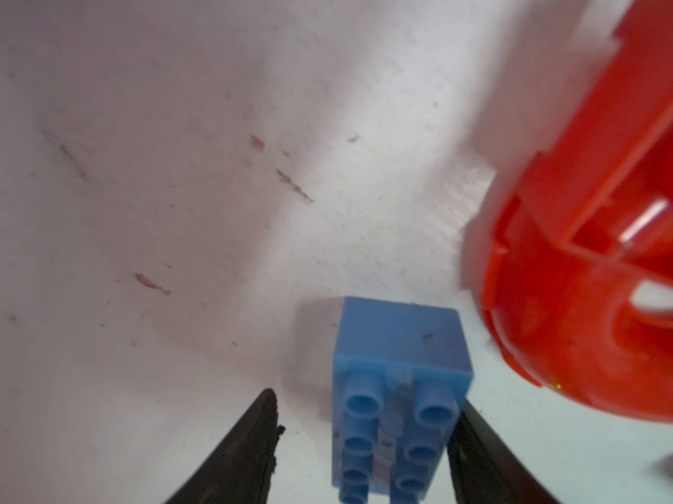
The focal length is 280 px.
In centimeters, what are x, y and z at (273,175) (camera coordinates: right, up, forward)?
(-1.4, 1.6, 6.5)

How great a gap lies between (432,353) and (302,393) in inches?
2.40

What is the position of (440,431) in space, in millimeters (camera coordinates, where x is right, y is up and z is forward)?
(25, -40, 67)

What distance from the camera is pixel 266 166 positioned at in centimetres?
6.5

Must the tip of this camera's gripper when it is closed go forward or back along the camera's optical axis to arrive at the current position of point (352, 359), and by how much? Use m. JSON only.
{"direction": "back", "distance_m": 0.031}

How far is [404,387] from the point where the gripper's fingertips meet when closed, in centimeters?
3.8

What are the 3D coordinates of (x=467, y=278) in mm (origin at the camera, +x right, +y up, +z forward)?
(34, -6, 70)

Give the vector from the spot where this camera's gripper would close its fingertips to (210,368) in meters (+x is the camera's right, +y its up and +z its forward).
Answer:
(-0.053, 0.010, 0.013)

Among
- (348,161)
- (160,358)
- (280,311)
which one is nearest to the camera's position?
(348,161)

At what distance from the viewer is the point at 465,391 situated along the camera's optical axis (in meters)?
0.06

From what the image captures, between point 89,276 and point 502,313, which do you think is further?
point 89,276

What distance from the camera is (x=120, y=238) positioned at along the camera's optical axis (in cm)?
8.3

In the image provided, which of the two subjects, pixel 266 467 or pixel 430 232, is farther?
pixel 266 467

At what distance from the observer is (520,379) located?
0.08 metres

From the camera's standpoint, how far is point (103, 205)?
7.8 centimetres

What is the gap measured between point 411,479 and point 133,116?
110 millimetres

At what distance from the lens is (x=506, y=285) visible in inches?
2.32

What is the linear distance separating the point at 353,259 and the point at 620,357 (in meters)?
0.07

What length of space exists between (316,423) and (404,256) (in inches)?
3.22

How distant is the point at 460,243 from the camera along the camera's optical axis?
0.07m

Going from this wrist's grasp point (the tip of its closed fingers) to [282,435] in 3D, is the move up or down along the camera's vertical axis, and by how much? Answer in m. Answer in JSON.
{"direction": "down", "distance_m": 0.024}

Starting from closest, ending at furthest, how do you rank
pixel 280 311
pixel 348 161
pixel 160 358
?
pixel 348 161
pixel 280 311
pixel 160 358

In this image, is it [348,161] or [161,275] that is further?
[161,275]

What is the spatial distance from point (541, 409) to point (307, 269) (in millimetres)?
90

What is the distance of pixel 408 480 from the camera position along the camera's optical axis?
80 mm

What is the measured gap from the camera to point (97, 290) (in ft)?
0.31

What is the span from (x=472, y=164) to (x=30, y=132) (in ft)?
0.33
